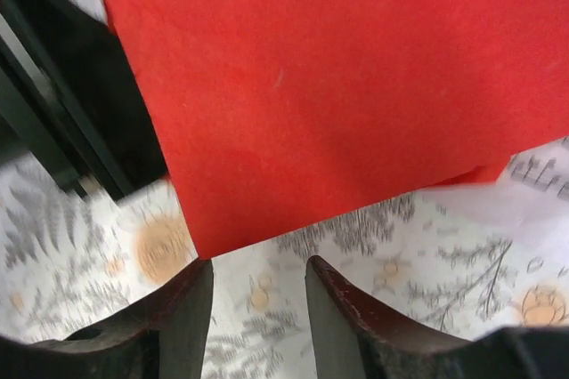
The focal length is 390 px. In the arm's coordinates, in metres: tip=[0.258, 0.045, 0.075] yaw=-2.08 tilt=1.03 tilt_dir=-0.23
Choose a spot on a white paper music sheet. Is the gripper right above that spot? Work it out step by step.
White paper music sheet: at (557, 204)
Spot straight below the gripper: (315, 261)
Offset right in the image ≈ 0.114 m
Offset up in the image ≈ 0.026 m
Image right, in the arm's axes = (cos(yaw), sin(yaw)) = (cos(-2.08), sin(-2.08)) = (-0.487, -0.873)
Image up, in the arm's axes = (-sin(yaw), cos(yaw)) = (0.873, -0.487)
Move = offset right · image right + offset up · image up = 0.114 · (-0.487, -0.873) + 0.026 · (0.873, -0.487) = (-0.033, -0.112) m
Goal = tip + move = (0.258, 0.045) + (-0.033, -0.112) = (0.225, -0.067) m
Length of the move = √((-0.033)² + (-0.112)²) = 0.117 m
Lined up (within 0.02 m)? 0.117 ≥ 0.02, so no
